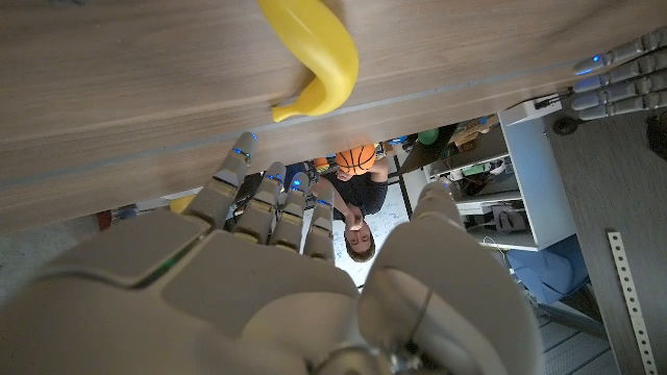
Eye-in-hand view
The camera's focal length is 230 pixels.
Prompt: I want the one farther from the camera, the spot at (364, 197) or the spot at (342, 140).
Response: The spot at (364, 197) is more distant.

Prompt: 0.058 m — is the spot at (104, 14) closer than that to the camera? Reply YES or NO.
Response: NO

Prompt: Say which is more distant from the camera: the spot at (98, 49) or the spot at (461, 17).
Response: The spot at (461, 17) sits farther back.

